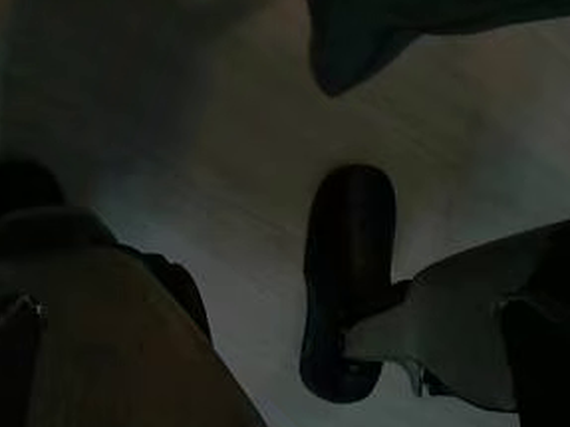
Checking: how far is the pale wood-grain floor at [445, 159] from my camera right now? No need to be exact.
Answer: Roughly 64 centimeters.
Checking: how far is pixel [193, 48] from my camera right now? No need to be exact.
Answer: Roughly 57 centimeters.
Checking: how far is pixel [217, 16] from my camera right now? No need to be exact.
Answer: Roughly 57 centimeters.
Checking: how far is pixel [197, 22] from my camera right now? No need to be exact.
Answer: Roughly 56 centimeters.
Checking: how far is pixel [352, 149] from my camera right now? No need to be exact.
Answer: Roughly 62 centimeters.
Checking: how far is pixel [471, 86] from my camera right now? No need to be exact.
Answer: Roughly 64 centimeters.
